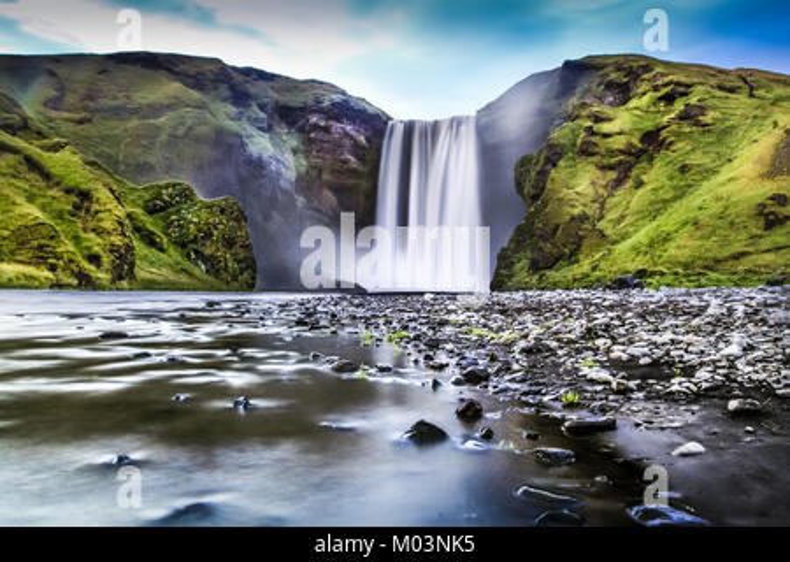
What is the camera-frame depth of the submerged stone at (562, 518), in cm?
255.7
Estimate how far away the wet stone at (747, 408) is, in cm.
441.0
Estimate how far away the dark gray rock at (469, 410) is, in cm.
472.9
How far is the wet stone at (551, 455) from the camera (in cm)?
352.5
